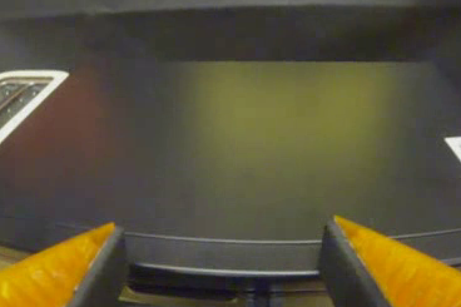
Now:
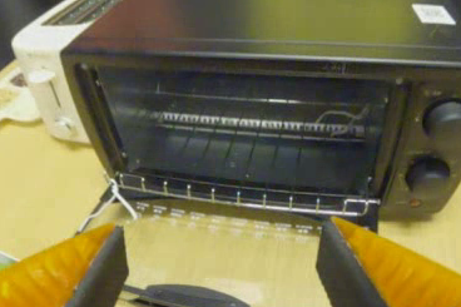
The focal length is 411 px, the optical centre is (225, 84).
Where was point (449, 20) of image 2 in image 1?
out of view
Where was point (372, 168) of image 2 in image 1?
out of view
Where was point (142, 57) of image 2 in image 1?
hidden
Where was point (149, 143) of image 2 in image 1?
out of view
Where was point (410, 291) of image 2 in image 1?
on the gripper
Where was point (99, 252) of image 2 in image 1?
on the gripper
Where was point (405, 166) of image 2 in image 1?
out of view
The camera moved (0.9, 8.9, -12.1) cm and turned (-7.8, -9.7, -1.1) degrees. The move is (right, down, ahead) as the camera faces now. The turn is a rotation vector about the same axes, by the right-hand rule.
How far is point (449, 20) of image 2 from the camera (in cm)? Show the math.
Match in image 1: out of view, so can't triangulate
Depth ≈ 28.0 cm
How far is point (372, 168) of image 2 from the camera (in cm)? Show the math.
Match in image 1: out of view, so can't triangulate
Depth ≈ 31.5 cm
